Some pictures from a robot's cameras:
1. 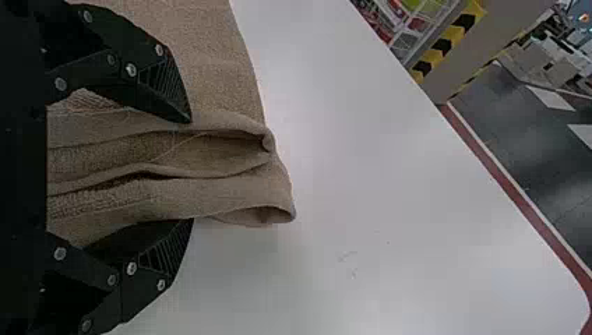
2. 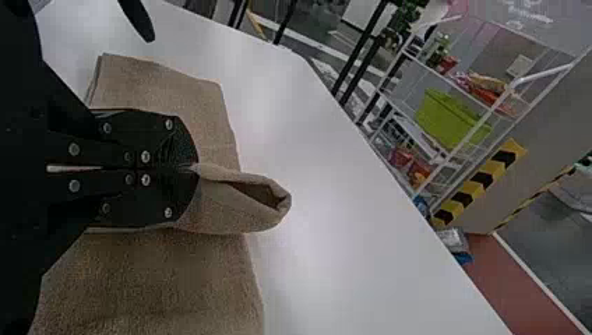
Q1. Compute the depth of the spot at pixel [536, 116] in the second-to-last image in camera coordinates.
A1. 4480 millimeters

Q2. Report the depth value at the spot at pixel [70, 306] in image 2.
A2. 182 millimeters

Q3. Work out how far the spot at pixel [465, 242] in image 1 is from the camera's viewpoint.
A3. 310 millimeters

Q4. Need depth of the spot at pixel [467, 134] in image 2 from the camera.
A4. 1409 millimeters

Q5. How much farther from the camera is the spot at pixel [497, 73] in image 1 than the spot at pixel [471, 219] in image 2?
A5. 2703 millimeters

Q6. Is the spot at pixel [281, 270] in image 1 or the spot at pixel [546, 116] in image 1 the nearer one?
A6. the spot at pixel [281, 270] in image 1

